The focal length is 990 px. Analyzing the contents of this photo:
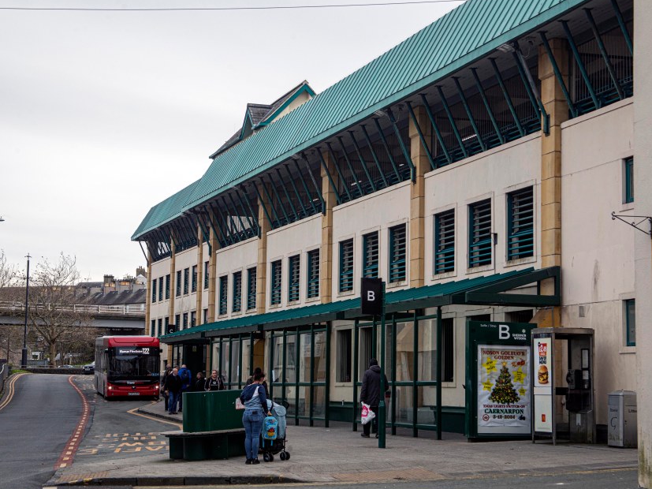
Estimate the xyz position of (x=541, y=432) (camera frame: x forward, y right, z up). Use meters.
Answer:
(19.85, 4.32, -3.77)

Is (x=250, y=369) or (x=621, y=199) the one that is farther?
(x=250, y=369)

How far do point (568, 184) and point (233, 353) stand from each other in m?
18.7

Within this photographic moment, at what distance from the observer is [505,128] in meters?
25.7

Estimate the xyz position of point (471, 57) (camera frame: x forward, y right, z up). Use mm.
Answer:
(24302, 3564, 4600)

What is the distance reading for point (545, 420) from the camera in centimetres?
1970

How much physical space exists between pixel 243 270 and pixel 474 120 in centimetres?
2072

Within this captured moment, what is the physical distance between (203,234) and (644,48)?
40623mm

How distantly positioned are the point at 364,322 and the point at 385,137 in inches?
252

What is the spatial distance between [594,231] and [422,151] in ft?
27.6

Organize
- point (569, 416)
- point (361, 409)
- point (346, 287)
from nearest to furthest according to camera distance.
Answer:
point (569, 416)
point (361, 409)
point (346, 287)

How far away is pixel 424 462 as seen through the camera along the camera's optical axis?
1641cm

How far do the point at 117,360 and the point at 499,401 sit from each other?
102 feet

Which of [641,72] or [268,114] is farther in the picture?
[268,114]

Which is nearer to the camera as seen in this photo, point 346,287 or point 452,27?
point 452,27

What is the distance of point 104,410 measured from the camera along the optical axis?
134ft

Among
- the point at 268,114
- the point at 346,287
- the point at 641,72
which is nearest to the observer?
the point at 641,72

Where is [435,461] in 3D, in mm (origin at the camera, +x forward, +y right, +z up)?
(16624, 1841, -3635)

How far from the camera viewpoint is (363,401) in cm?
2256

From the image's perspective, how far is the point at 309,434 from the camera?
79.7 feet

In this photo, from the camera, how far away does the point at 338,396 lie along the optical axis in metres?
30.7

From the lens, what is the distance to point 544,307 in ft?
74.5

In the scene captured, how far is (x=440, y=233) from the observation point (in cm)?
2834
